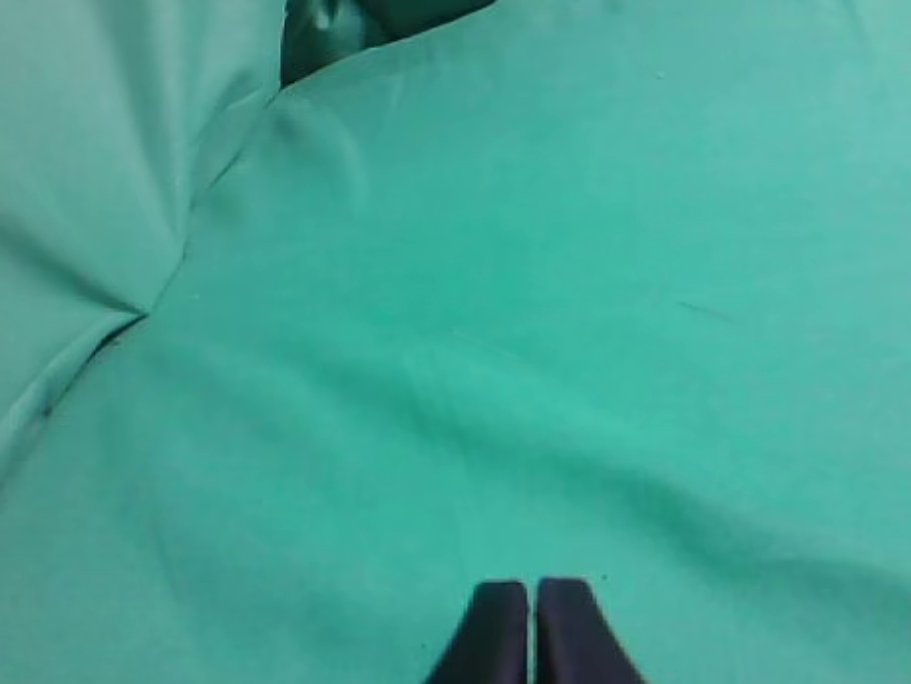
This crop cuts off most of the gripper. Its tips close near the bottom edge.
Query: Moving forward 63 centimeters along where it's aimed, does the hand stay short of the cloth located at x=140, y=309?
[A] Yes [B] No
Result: B
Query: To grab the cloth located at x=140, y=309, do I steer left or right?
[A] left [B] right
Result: A
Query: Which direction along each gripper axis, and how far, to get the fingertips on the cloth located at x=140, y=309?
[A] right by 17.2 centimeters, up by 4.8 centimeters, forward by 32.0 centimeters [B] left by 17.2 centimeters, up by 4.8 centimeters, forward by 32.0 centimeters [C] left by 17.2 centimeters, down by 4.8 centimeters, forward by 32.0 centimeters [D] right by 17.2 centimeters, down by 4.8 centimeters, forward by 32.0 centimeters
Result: C
